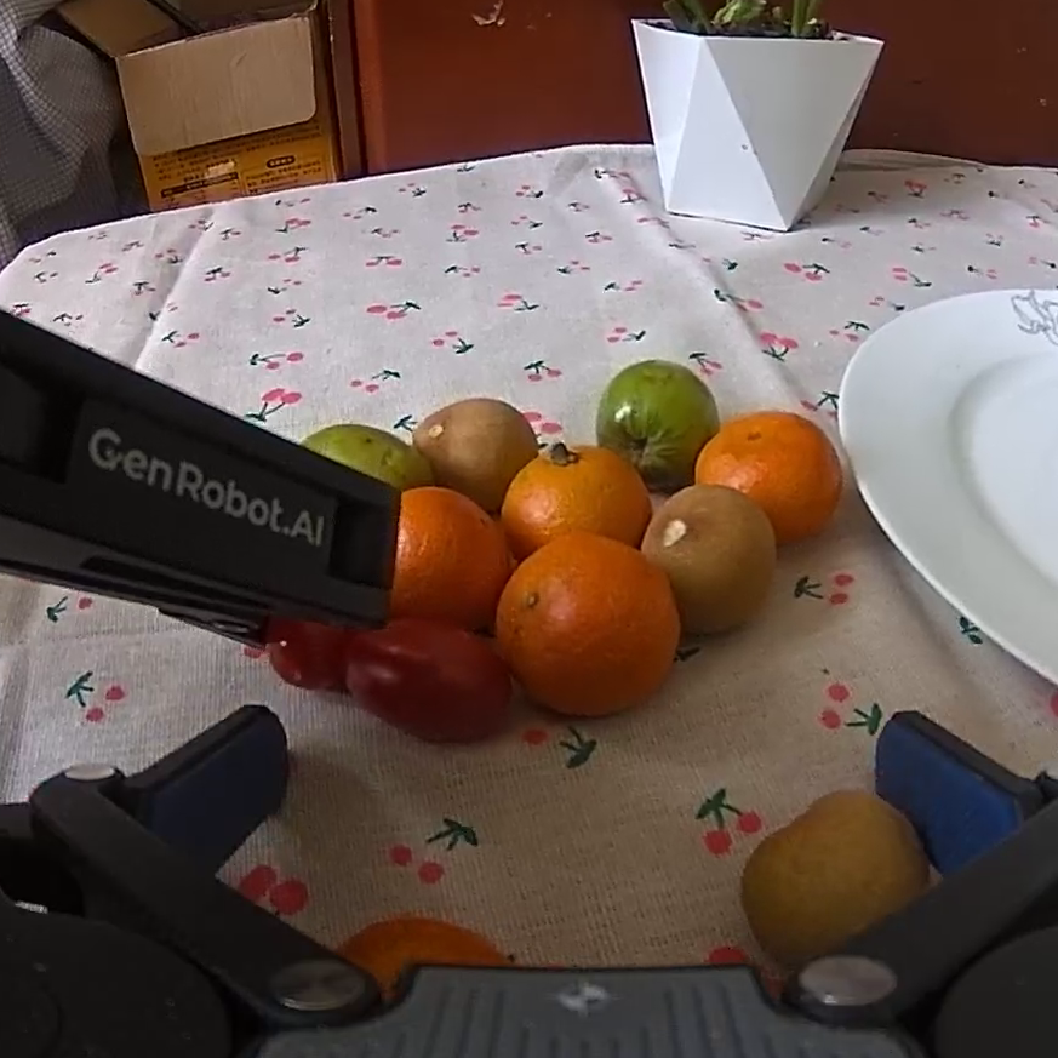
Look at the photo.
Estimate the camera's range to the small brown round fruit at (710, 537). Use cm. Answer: 16.8 centimetres.
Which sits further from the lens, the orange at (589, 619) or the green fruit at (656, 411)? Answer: The green fruit.
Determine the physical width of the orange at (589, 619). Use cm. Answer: 3.2 centimetres.
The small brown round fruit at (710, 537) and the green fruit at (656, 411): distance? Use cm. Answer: 4.7 centimetres.
